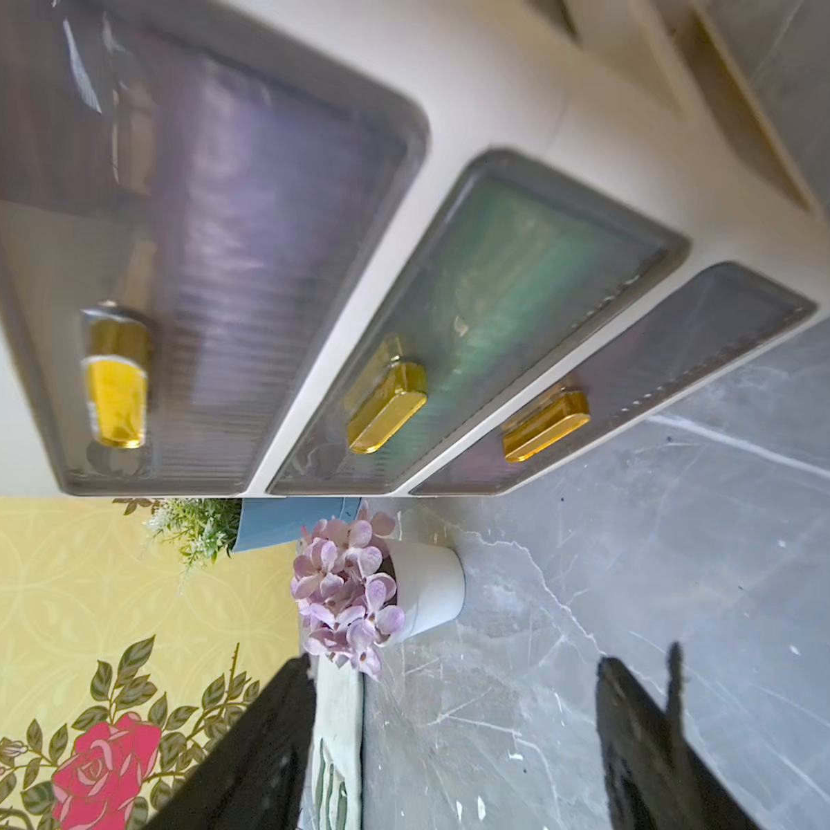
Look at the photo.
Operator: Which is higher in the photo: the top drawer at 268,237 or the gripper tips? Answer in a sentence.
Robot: The top drawer at 268,237 is higher in the photo.
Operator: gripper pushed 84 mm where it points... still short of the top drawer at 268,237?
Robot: No
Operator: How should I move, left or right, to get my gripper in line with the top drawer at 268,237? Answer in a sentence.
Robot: To reach the top drawer at 268,237, the hand has to go left.
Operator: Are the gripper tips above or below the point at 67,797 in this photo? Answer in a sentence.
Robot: The gripper tips appear above the point at 67,797 in the photo.
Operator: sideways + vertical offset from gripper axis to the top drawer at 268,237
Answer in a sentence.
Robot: The sideways and vertical offset from the gripper's axis to the top drawer at 268,237 is 36 mm to the left and 76 mm up.
